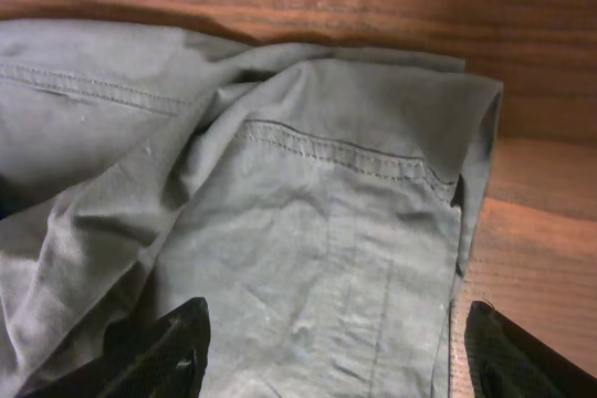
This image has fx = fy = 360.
| Fingers up or down in cam image for the grey fabric near (227, 169) | Up |
| L/R of the grey fabric near (227, 169) w.r.t. gripper | Left |
| TCP to the grey fabric near (227, 169) along tool axis | 9.0 cm |
